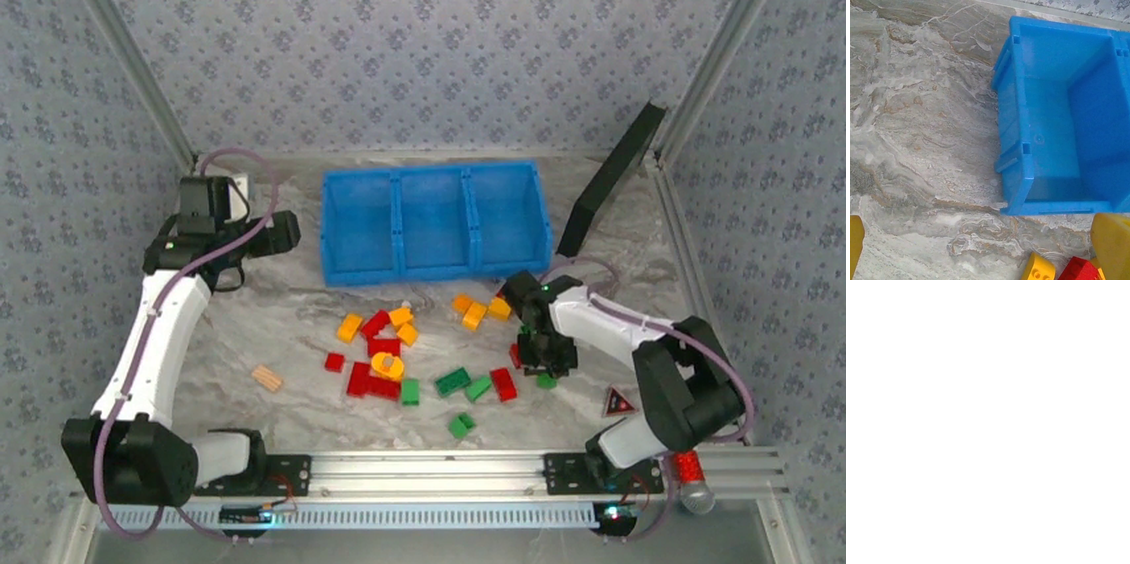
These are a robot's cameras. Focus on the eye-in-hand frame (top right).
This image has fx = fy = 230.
With depth held fixed, what translation aligns the gripper with the yellow brick seen at (1038, 271)? -> Just 8.1 centimetres right and 20.3 centimetres down.
How far should the end effector advance along its axis to be level with the yellow brick seen at (1038, 271)? -> About 12.2 centimetres.
You're trying to reach the bin seen at (1064, 117). Move left or right? -> Going by the photo, right.
In gripper-forward terms, how far away is the bin seen at (1064, 117) from the tips? -> Approximately 29.4 centimetres.
